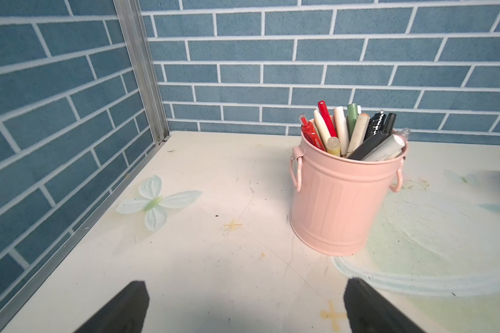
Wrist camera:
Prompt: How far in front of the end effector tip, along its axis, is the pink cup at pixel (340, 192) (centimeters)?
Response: 9.5 centimeters

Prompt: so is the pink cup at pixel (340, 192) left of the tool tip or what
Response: No

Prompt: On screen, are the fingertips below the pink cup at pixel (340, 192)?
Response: Yes

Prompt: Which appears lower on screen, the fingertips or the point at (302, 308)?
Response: The point at (302, 308)

